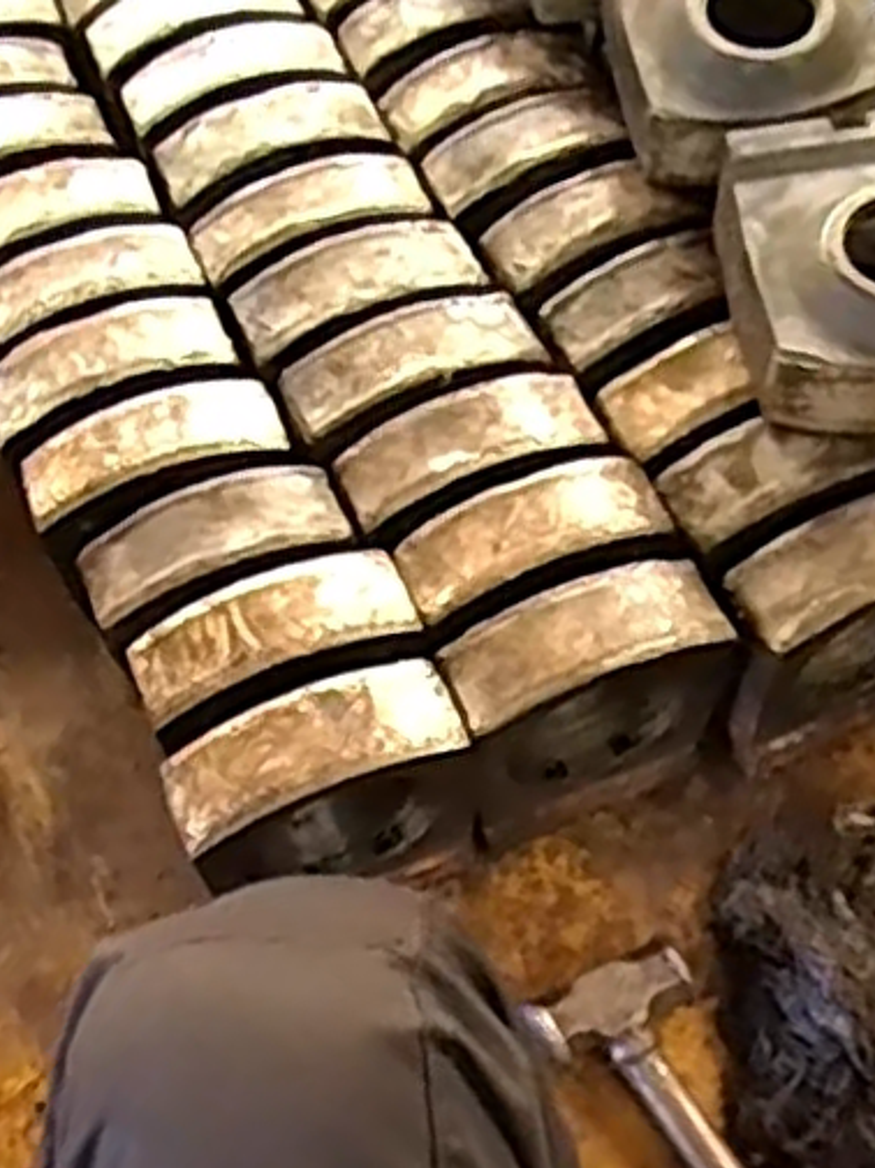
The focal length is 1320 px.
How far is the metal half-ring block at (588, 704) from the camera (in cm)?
79.3
